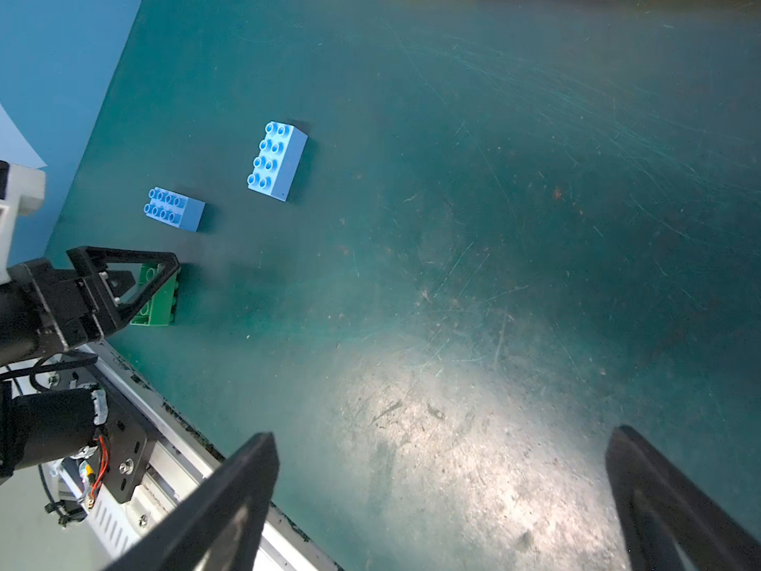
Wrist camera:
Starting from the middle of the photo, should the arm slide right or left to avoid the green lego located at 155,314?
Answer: right
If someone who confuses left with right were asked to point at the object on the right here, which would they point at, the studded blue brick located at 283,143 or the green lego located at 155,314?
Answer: the green lego
